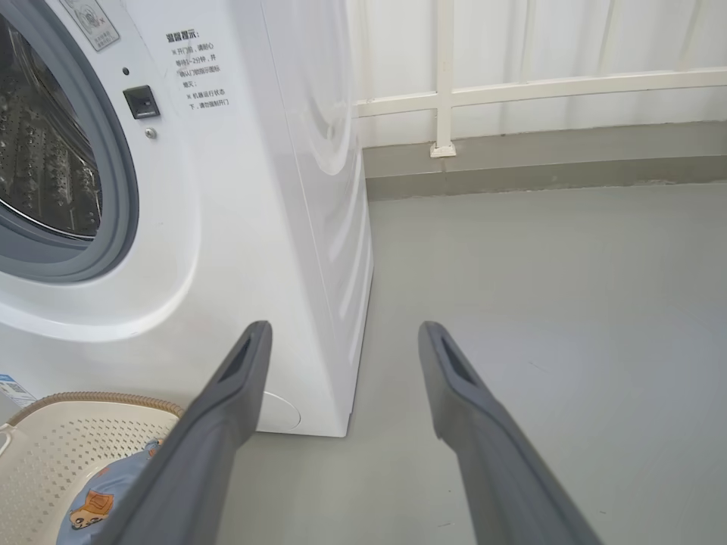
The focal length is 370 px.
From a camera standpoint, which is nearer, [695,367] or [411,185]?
[695,367]

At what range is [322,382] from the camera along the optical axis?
0.423 m

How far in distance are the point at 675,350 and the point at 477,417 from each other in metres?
0.691

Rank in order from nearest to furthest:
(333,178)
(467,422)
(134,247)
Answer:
(467,422) → (134,247) → (333,178)

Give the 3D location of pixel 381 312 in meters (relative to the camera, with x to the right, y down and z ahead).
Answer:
(0.033, 0.078, 0.727)

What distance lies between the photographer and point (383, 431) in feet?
1.736

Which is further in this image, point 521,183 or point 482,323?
point 521,183

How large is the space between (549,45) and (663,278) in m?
0.632

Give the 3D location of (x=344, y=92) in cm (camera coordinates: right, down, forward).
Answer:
(-2.6, -25.2, 52.2)

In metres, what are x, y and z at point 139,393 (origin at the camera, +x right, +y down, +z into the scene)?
(-0.310, 0.170, 0.490)

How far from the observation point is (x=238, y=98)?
237 millimetres

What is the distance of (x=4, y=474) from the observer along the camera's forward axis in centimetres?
42.0

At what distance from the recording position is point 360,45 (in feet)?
3.172

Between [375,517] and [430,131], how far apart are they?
3.211 feet

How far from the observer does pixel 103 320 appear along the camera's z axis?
1.395 feet

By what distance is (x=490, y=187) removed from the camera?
1.049 m

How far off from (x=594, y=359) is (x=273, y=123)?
1.912 ft

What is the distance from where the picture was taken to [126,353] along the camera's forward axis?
433 mm

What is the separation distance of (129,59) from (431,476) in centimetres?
52.9

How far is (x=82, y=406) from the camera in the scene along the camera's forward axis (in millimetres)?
475

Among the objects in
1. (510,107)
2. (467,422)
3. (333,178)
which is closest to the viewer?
(467,422)

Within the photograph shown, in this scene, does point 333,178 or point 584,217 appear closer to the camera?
point 333,178

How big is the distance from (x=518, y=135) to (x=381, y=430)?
98.7cm
